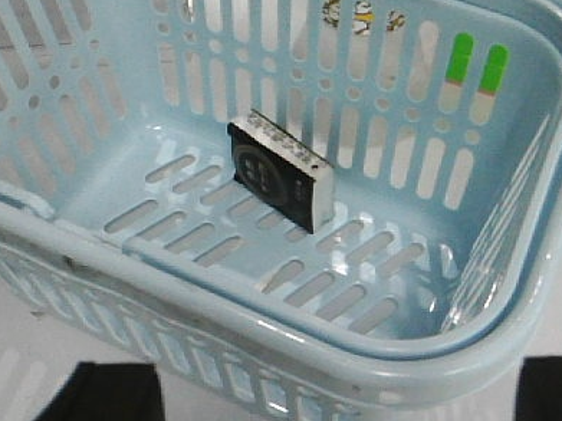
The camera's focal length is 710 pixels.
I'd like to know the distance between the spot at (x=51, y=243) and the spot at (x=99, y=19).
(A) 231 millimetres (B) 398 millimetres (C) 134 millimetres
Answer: A
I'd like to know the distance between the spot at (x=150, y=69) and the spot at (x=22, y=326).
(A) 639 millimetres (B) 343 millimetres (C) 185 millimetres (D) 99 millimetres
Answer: C
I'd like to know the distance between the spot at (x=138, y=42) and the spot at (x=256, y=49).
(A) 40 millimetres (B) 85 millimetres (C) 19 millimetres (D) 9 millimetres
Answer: B
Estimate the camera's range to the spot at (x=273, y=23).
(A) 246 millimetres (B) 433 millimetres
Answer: B
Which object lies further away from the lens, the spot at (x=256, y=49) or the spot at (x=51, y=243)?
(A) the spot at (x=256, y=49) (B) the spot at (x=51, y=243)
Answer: A
